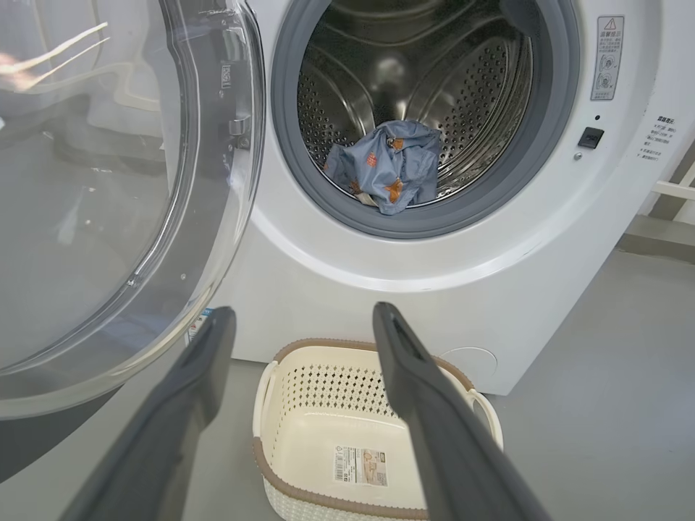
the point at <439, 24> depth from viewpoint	609 millimeters.
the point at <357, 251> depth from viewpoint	489 millimeters.
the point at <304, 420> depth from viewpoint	537 millimeters.
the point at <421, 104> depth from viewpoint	699 millimeters.
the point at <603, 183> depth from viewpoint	419 millimeters.
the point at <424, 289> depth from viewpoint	503 millimeters.
